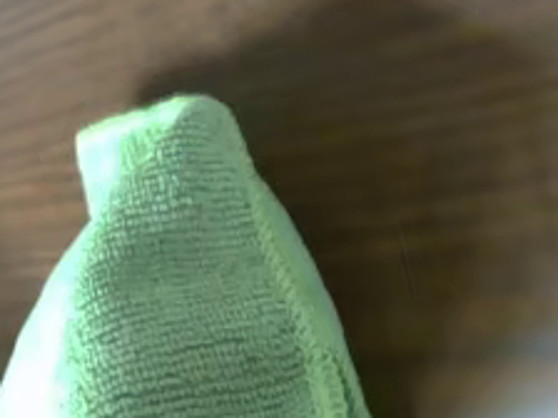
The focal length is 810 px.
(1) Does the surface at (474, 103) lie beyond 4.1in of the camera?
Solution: yes
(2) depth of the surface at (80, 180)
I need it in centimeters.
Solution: Approximately 24.2cm.
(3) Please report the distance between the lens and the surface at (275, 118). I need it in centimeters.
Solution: Roughly 20.8cm from the viewpoint.
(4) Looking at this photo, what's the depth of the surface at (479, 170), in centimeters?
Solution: I'd estimate 18.3cm.
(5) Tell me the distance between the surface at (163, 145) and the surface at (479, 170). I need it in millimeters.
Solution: Around 70mm.
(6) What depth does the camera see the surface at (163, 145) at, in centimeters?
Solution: 17.8cm.
